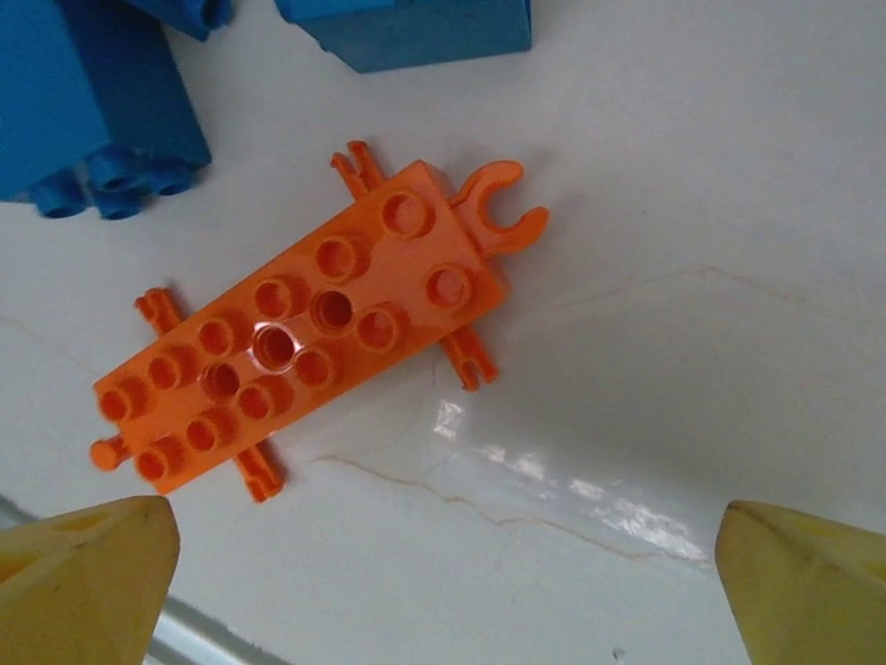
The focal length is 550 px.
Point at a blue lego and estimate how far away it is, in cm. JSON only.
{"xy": [377, 35], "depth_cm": 9.8}
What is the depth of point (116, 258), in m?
0.142
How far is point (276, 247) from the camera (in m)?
0.131
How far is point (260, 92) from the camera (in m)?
0.126
